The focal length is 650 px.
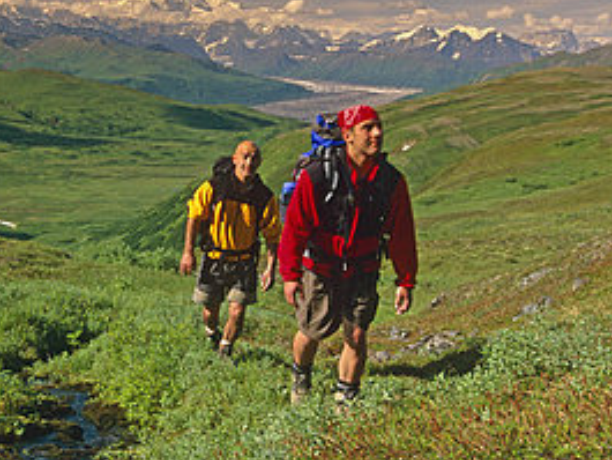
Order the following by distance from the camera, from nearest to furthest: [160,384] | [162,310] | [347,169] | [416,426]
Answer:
[416,426]
[347,169]
[160,384]
[162,310]

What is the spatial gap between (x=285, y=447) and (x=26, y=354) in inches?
371

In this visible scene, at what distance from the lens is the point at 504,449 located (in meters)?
6.42

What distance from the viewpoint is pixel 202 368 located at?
1204 centimetres

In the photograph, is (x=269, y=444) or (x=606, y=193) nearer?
(x=269, y=444)

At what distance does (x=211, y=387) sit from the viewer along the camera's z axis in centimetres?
1102

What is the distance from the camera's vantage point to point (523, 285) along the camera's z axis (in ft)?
83.4

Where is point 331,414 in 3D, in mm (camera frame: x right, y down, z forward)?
(209, 2088, 8034)

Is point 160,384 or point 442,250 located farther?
point 442,250

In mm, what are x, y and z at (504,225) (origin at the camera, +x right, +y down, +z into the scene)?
(12535, -572, 47068)

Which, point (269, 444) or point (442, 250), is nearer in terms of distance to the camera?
point (269, 444)

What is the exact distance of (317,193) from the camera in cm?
871

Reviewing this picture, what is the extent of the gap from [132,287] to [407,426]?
24.5 metres

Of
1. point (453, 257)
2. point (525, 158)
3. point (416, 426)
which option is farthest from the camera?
point (525, 158)

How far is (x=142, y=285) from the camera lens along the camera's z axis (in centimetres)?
3291

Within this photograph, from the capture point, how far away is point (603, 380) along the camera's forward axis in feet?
25.6

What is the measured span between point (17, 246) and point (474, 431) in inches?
1609

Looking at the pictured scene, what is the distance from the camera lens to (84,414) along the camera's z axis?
1138 cm

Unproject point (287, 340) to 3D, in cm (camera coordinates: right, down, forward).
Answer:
(-60, 277, 1731)

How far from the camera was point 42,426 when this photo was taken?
10.5 m

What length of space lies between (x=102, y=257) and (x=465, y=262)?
1067 inches

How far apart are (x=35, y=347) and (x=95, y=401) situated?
3.76 metres

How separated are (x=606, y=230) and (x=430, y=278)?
8473 mm
